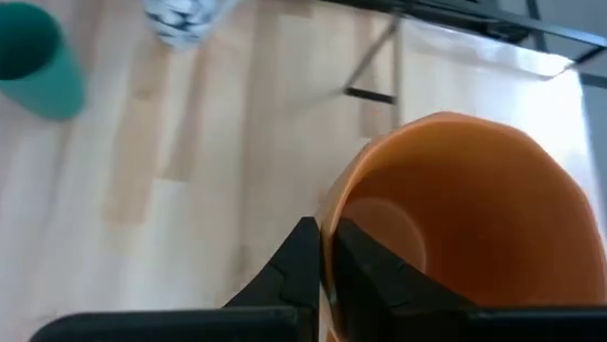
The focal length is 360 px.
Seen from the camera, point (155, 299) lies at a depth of 346 mm.
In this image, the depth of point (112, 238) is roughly 353 mm.
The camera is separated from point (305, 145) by 432 mm.
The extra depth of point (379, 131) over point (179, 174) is 74 mm.
